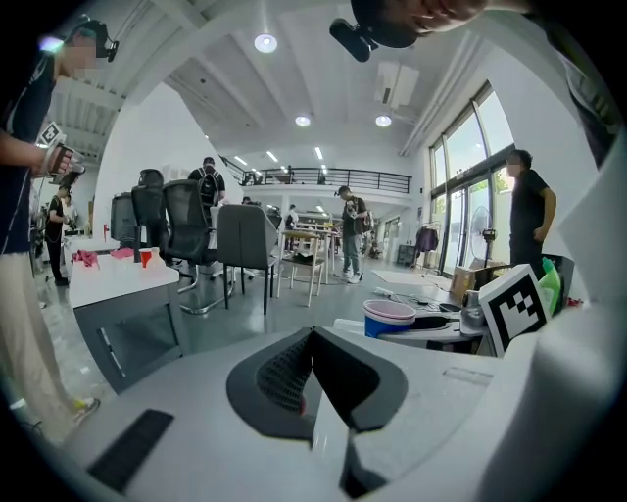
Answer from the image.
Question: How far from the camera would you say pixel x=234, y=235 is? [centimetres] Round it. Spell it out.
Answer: Eighty-nine centimetres.

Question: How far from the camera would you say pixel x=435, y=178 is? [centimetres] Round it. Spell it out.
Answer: Three hundred seventy-two centimetres.

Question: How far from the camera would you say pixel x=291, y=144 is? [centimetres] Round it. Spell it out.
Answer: Five hundred thirty-seven centimetres.

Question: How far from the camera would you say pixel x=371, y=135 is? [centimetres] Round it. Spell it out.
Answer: Four hundred sixty-four centimetres.

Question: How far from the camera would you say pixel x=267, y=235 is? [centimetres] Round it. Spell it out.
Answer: Ninety-one centimetres.

